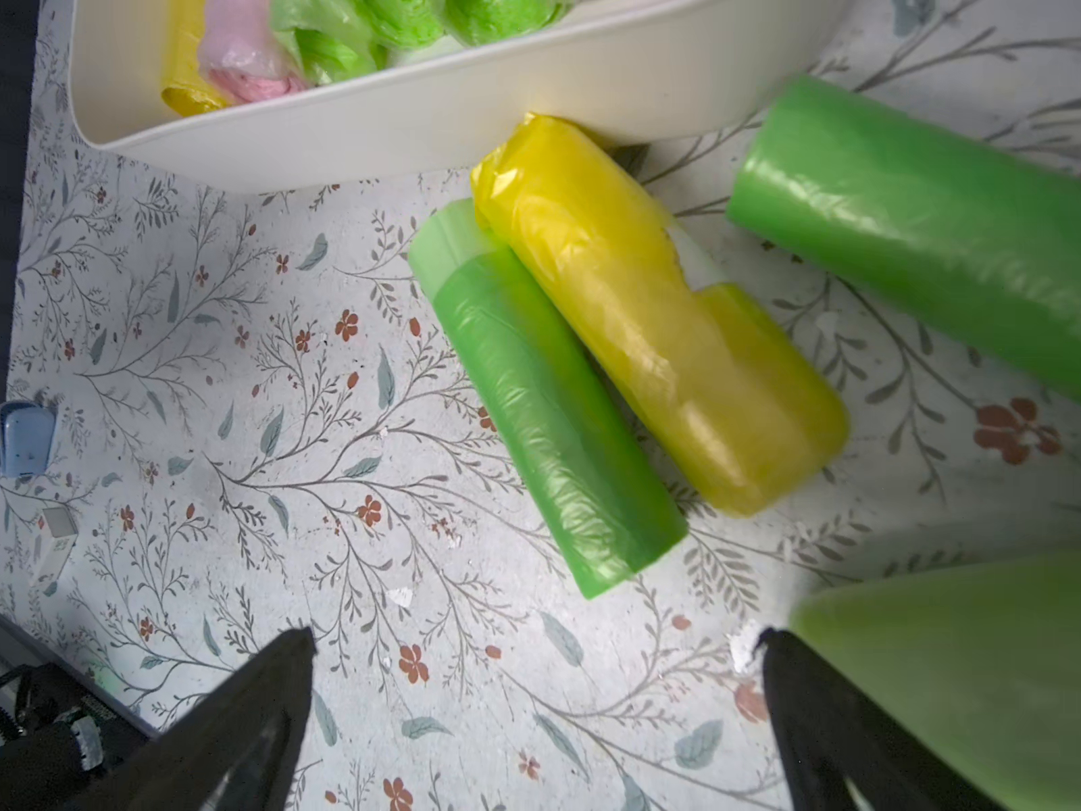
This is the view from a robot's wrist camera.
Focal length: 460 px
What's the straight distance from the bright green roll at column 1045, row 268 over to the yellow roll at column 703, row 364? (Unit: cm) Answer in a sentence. In the real scene, the bright green roll at column 1045, row 268 and the yellow roll at column 703, row 364 are separated by 8.0 cm, point to point.
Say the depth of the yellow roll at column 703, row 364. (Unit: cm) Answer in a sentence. The yellow roll at column 703, row 364 sits 13.3 cm from the camera.
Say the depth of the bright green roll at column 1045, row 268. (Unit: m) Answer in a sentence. In camera coordinates, the bright green roll at column 1045, row 268 has a depth of 0.109 m.
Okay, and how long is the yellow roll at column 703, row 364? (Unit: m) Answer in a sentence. Physically, the yellow roll at column 703, row 364 is about 0.135 m in length.
